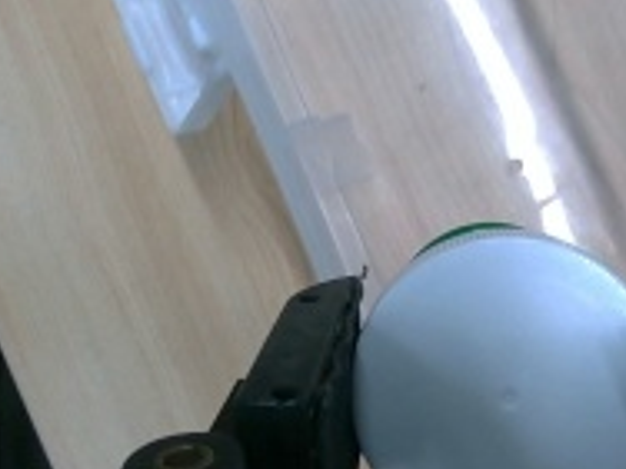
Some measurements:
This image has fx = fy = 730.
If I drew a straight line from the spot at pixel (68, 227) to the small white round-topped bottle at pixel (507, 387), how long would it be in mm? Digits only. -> 262
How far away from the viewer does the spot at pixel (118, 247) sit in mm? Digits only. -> 308
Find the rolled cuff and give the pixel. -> No rolled cuff visible.
